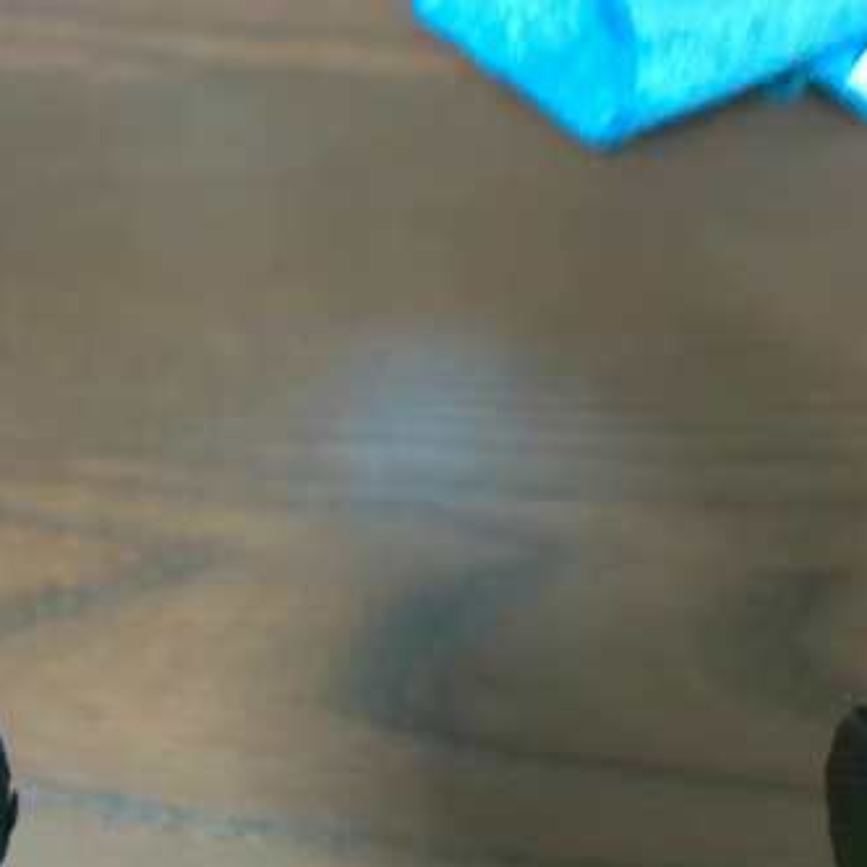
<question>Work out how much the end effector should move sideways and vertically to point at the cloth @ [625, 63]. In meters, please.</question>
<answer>Right by 0.071 m, up by 0.077 m.</answer>
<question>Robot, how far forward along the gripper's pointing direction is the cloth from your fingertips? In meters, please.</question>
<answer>0.235 m.</answer>
